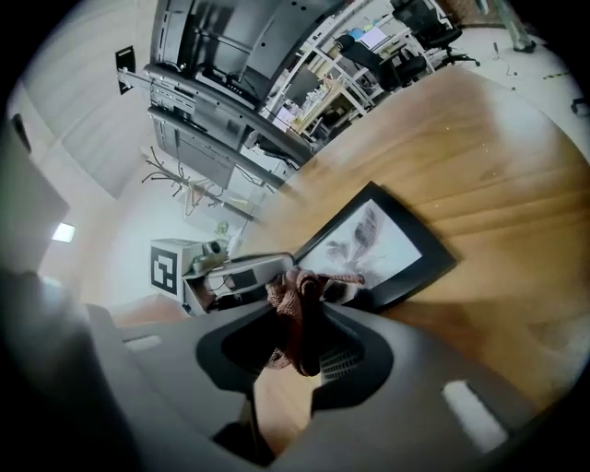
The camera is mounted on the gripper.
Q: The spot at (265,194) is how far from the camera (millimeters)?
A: About 2134mm.
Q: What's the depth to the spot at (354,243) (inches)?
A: About 5.2in.
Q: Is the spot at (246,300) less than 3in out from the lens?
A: Nope.
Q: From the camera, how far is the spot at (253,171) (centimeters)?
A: About 55.2cm.
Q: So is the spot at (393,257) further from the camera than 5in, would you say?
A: Nope.
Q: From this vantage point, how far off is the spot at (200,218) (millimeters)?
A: About 1485mm.
